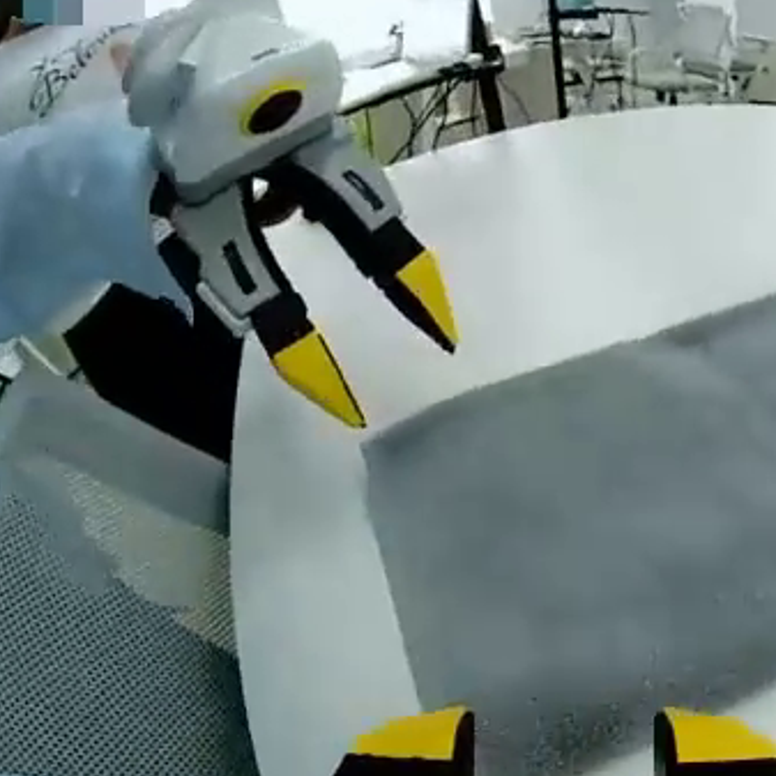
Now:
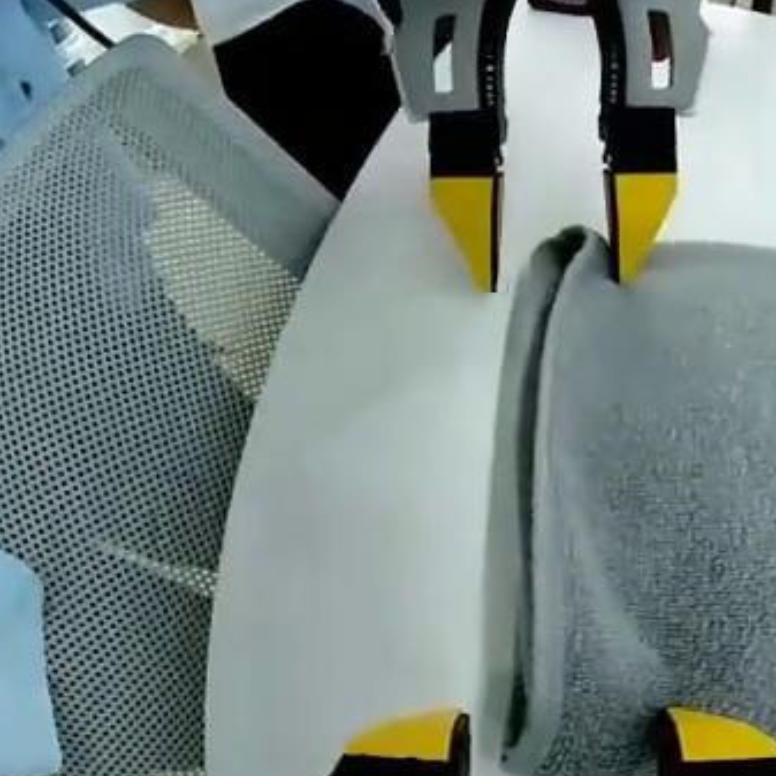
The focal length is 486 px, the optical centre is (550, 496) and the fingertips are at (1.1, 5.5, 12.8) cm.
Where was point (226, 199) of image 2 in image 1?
[146, 487]
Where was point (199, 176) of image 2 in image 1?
[117, 475]
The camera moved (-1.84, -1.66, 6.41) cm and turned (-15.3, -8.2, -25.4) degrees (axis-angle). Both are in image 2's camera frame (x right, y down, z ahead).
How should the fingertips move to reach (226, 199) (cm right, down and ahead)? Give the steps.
Same point in image 1: (146, 487)
Lens distortion: too large to triangulate
Depth by eye: about 16.0 cm
Right of the camera: about -15.4 cm
Down from the camera: about -14.2 cm
Offset = (right, down, depth) - fingertips = (-15.4, -14.2, 16.0) - (1.1, 5.5, 12.8) = (-16.5, -19.7, 3.2) cm
Is that point where the fingertips would close? no
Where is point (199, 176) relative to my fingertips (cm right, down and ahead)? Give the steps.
Same point in image 1: (117, 475)
Lens distortion: too large to triangulate
Depth by eye: about 14.3 cm
Right of the camera: about -16.3 cm
Down from the camera: about -14.9 cm
Offset = (right, down, depth) - fingertips = (-16.3, -14.9, 14.3) - (1.1, 5.5, 12.8) = (-17.4, -20.4, 1.5) cm
Is that point where the fingertips would close? no
